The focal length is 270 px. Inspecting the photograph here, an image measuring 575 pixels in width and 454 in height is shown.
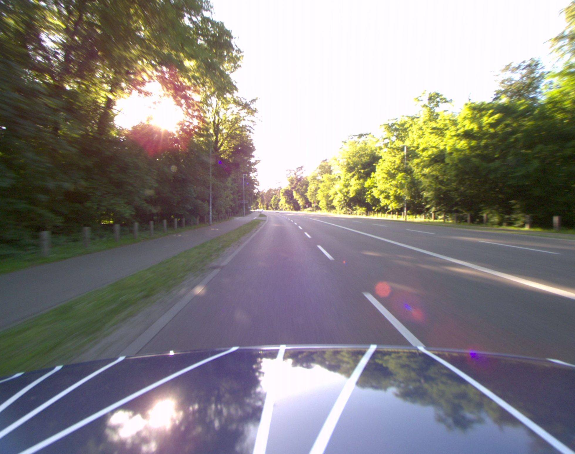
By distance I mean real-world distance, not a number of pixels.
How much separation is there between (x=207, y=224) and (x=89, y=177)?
1286 cm

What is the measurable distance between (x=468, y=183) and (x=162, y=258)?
19391 mm

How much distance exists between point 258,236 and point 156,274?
9.37 metres

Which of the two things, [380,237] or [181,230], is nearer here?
[380,237]

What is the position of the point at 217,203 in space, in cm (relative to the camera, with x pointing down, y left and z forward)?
(-239, 706, 2646)

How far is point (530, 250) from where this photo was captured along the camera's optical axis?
9.14 meters

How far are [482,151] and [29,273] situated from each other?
2400 cm

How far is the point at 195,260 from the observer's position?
8.72 m

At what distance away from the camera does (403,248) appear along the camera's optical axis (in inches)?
398

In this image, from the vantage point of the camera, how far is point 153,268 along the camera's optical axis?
7.70 m

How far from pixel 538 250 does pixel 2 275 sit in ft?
50.8

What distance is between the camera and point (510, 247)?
9515mm

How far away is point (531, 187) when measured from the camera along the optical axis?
1651 cm

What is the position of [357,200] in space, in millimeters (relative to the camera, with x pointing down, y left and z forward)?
(-5271, -13254, 51598)

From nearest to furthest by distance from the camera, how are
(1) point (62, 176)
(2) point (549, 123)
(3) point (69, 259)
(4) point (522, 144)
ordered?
1. (3) point (69, 259)
2. (1) point (62, 176)
3. (2) point (549, 123)
4. (4) point (522, 144)

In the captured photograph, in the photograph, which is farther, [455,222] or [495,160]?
[455,222]

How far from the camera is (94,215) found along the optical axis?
11.3 metres

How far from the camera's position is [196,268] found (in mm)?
7525

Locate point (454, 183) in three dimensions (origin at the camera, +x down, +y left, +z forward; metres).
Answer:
(-3.54, -13.24, 21.47)

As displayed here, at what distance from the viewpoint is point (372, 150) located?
156ft

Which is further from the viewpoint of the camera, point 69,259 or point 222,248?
point 222,248

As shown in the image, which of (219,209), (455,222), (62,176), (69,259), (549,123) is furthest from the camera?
(219,209)

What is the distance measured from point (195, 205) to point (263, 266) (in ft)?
47.3
